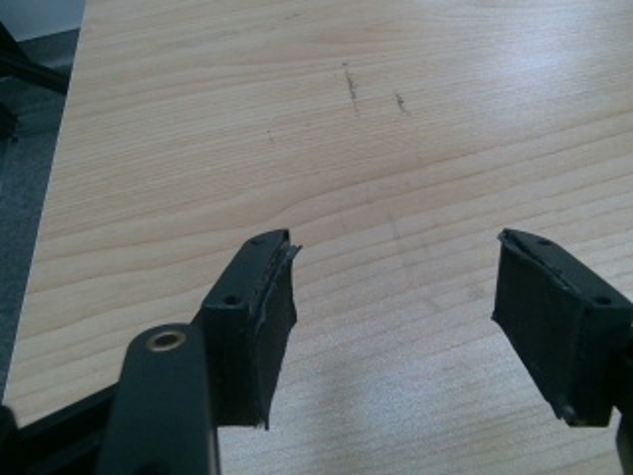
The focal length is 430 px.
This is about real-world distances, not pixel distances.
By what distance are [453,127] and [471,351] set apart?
0.102 meters

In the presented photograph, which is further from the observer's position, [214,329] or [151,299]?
[151,299]

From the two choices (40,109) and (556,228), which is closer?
(556,228)

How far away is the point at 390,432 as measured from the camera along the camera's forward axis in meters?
0.128

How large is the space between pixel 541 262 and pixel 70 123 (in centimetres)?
23.7

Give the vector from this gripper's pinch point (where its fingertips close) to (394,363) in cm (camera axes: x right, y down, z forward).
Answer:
(0.7, 3.4, 2.7)

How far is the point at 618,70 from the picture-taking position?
0.192 m

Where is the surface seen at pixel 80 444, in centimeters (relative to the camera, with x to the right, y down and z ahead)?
(-3.4, 3.0, 6.5)

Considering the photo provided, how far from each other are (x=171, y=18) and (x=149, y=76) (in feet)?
0.178

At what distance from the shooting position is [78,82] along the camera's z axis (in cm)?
25.1

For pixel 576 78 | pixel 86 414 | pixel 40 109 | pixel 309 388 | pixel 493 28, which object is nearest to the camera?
pixel 86 414

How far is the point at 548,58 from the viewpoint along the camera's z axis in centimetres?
20.4

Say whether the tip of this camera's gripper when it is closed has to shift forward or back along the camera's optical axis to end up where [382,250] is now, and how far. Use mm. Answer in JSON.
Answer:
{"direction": "forward", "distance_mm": 50}

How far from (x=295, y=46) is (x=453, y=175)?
0.404 feet

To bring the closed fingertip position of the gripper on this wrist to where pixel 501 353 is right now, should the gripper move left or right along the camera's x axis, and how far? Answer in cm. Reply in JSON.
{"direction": "right", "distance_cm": 4.1}

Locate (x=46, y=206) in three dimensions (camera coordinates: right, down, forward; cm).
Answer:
(-12.2, -1.4, 20.3)

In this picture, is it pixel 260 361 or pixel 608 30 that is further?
pixel 608 30

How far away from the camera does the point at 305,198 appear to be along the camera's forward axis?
0.181 metres

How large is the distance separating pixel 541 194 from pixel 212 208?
0.443 ft

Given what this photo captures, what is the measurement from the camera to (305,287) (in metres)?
0.159

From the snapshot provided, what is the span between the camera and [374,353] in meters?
0.142

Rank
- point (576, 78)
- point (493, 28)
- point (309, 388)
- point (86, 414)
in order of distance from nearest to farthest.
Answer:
point (86, 414) < point (309, 388) < point (576, 78) < point (493, 28)

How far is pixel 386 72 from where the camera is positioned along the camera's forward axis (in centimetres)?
21.6

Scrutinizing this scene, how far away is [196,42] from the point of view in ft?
0.837

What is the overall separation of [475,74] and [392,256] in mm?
111

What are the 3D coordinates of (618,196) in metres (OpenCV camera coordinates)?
(0.117, -0.016, 0.157)

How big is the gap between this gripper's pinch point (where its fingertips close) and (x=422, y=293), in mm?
44
